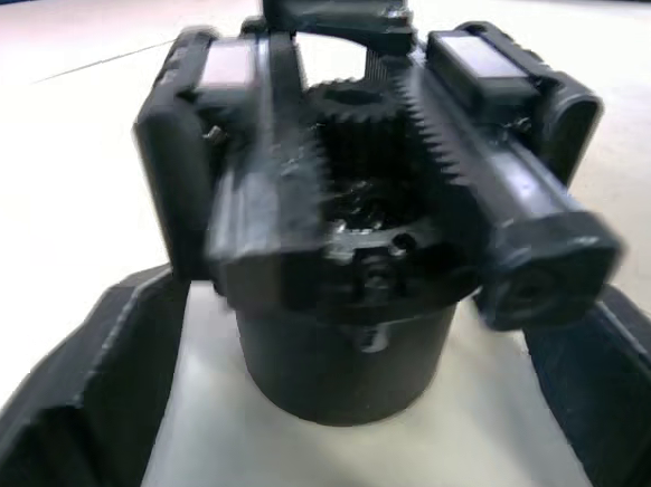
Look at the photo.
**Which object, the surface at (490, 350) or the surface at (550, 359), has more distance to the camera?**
surface at (490, 350)

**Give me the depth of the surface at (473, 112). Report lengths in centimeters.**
6

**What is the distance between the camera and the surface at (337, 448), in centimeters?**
9

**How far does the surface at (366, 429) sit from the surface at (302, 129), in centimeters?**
6

